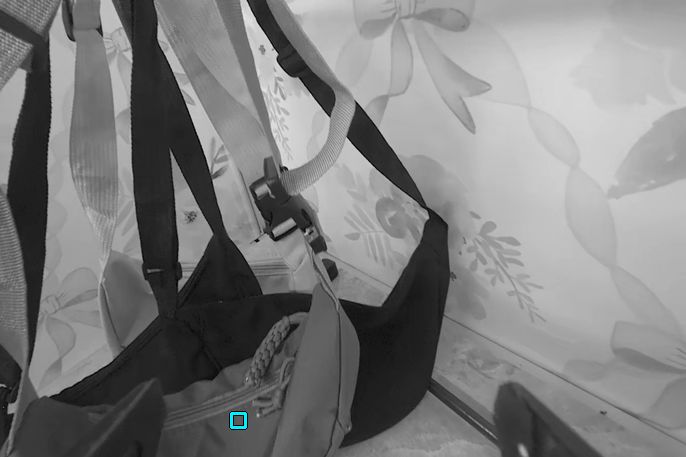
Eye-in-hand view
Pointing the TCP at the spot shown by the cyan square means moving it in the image down.
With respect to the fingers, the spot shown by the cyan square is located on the left.
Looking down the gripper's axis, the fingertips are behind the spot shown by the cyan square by 12 cm.
